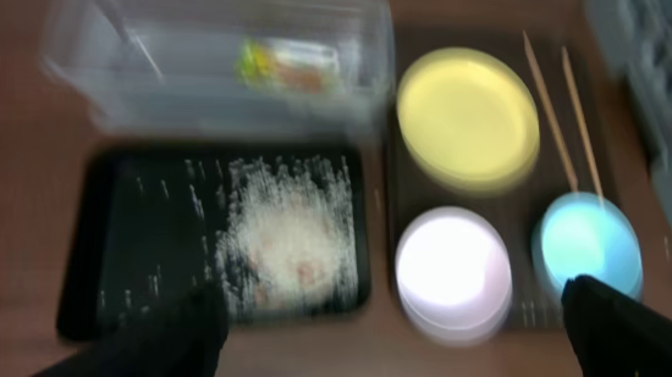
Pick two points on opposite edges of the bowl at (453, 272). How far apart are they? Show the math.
Actual size ≈ 12.0 cm
Edge pixels: (396, 276), (511, 276)
Apparent size = 511 − 396 = 115 px
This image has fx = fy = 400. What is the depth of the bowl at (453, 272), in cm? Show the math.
Distance = focal length × actual size ÷ apparent size = 400 × 12.0 ÷ 115 = 41.7 cm
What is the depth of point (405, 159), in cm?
47.9
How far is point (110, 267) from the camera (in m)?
0.381
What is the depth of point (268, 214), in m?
0.426
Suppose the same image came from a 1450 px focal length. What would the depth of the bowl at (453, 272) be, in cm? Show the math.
Distance = focal length × actual size ÷ apparent size = 1450 × 12.0 ÷ 115 = 151.3 cm
